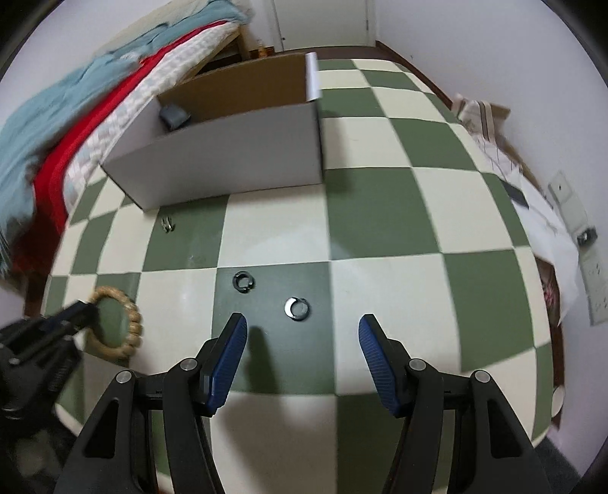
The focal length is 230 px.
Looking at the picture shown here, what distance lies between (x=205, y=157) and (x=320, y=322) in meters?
0.129

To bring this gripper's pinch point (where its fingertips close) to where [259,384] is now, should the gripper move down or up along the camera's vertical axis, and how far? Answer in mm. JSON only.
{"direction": "down", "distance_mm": 34}

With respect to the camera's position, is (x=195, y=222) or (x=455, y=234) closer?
(x=455, y=234)

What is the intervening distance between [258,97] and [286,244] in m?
0.167

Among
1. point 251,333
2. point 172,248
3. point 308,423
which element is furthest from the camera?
point 172,248

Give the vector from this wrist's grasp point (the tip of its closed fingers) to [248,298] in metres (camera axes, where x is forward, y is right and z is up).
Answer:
(0.010, -0.034, 0.012)

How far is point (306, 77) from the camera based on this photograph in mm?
178

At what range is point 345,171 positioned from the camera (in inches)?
6.76

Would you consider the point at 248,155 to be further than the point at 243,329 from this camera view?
Yes

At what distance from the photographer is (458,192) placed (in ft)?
0.502

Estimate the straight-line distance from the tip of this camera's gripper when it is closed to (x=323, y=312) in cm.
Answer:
1.2

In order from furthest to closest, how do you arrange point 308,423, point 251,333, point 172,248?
1. point 172,248
2. point 251,333
3. point 308,423

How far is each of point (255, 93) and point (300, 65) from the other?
0.055 meters

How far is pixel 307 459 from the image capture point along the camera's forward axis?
94 mm

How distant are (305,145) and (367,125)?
0.345ft

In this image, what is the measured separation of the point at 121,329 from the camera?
139 mm

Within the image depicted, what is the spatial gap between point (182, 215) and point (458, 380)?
20.9 cm

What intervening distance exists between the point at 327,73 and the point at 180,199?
278 mm

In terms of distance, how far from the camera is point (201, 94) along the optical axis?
185 mm

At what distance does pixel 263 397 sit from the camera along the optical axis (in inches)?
4.44

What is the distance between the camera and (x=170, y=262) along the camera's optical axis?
6.20 inches

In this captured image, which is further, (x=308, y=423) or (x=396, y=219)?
(x=396, y=219)

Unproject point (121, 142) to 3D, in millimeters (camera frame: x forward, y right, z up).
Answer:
(141, -160, 102)

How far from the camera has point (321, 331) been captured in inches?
4.94

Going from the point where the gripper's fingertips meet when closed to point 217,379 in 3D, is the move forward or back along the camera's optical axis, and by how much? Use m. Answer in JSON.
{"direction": "back", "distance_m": 0.062}

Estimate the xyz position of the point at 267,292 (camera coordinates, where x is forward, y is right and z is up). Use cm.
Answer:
(13.9, -2.1, -2.0)

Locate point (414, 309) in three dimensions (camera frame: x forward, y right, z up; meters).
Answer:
(0.123, 0.065, -0.029)
